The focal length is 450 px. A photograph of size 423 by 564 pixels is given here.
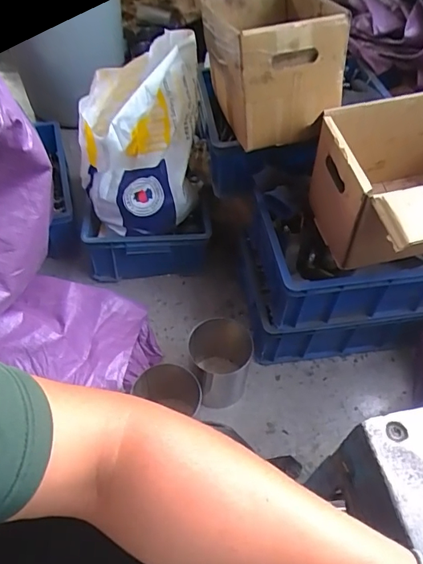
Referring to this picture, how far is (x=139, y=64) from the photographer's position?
0.81 meters

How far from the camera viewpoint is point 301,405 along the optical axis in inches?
36.21

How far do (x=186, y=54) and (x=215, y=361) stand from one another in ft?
2.06

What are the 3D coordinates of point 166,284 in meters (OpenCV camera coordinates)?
(-0.113, 0.006, 1.114)

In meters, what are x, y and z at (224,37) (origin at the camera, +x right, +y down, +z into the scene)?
(0.023, -0.435, 0.794)

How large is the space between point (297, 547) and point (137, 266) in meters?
0.82

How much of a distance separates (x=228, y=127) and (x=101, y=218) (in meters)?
0.35

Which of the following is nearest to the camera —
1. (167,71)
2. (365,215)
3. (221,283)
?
(365,215)

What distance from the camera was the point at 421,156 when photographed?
0.81m

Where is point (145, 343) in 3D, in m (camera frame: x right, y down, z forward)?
(-0.147, 0.136, 0.990)

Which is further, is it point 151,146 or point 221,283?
point 221,283

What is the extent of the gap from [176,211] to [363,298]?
0.44m

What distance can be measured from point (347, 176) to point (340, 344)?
0.40 metres

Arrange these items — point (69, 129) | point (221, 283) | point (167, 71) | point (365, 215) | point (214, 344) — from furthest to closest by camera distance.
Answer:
point (69, 129) > point (221, 283) > point (214, 344) > point (167, 71) > point (365, 215)

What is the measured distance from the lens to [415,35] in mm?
878

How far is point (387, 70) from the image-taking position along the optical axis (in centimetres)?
94.2

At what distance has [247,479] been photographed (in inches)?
12.98

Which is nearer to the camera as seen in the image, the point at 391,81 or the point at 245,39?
the point at 245,39

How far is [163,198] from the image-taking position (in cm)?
96.1

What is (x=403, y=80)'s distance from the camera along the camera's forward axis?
96.1 centimetres

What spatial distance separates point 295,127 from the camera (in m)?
0.81

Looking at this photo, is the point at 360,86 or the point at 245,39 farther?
the point at 360,86

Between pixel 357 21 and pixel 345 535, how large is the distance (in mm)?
1021
